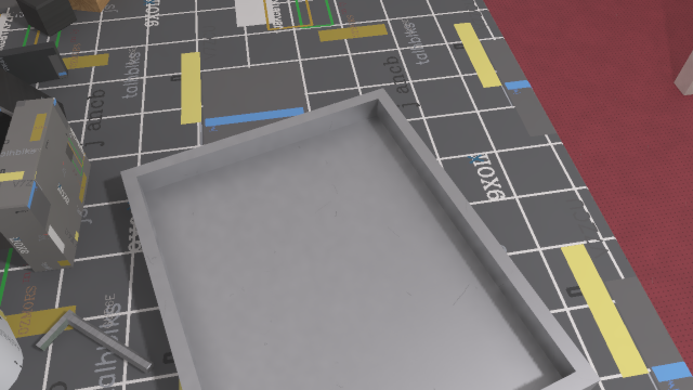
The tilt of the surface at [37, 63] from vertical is 0 degrees.
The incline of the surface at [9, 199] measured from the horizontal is 1 degree.
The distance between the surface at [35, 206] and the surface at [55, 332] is 2.5 inches.
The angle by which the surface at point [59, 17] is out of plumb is 0 degrees.
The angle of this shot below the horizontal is 52 degrees.
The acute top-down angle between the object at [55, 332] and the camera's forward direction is 60 degrees.
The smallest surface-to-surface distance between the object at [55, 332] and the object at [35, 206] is 1.1 inches.
